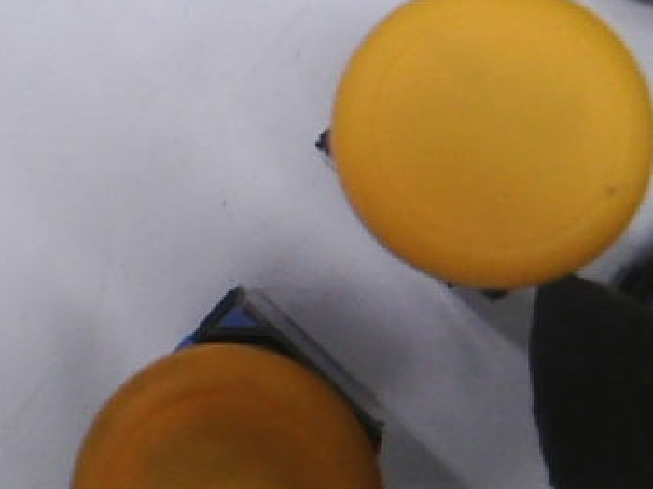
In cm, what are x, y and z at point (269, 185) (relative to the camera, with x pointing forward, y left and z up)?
(18.9, 1.2, 1.2)

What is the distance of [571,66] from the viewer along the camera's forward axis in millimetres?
113

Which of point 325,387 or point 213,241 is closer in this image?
point 325,387

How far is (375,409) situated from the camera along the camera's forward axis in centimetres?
18.7

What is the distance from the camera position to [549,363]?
0.119 metres

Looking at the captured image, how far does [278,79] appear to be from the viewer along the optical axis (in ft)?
0.619

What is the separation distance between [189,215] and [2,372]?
0.166 ft

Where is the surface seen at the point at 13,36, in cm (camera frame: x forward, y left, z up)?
(18.9, 6.7, 4.5)

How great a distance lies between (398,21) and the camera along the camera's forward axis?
0.115 metres

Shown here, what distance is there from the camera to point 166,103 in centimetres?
18.9

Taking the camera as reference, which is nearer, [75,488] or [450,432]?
[75,488]

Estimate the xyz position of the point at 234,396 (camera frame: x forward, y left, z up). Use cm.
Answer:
(11.3, 1.1, -1.8)

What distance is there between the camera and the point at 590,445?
109 mm

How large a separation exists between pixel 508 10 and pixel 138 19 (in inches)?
3.93

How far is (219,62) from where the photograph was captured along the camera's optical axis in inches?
7.44

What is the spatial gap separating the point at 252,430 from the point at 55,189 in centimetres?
9.6

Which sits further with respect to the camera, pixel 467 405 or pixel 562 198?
pixel 467 405

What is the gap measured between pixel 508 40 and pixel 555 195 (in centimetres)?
1.9

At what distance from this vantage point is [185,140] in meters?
0.189

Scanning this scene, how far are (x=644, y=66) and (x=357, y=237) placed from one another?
67 millimetres

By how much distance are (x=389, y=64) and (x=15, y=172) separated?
106mm
